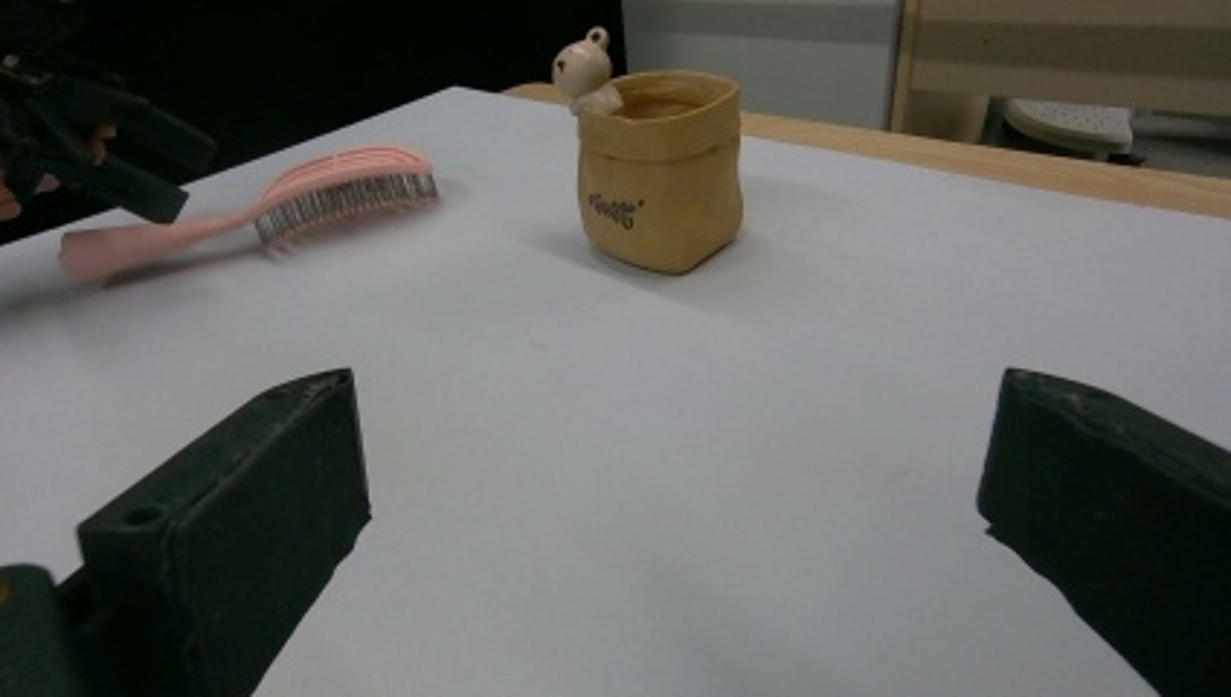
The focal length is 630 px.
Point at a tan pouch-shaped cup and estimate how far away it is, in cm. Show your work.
Position in the image: (660, 172)
Edges: (579, 172), (738, 172)
Apparent size = 738 − 579 = 159 px
Actual size ≈ 7.7 cm
Distance = focal length × actual size ÷ apparent size = 630 × 7.7 ÷ 159 = 30.5 cm
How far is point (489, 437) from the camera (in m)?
0.237
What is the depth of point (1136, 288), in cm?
25.4
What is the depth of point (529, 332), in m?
0.289
